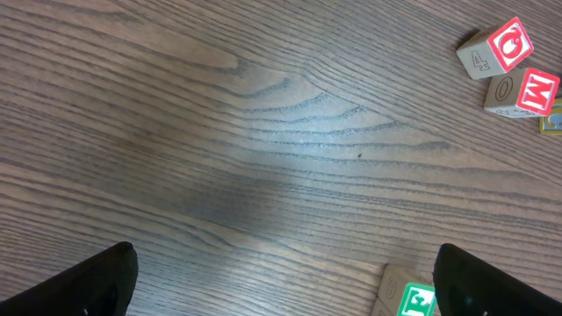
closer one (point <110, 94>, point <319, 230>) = point <110, 94>
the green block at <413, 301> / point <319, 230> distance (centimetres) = 8.8
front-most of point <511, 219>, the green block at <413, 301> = green block at <413, 301>
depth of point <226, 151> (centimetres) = 21.1
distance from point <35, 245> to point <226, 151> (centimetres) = 14.7
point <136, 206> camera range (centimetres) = 20.5
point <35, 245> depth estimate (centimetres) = 19.7
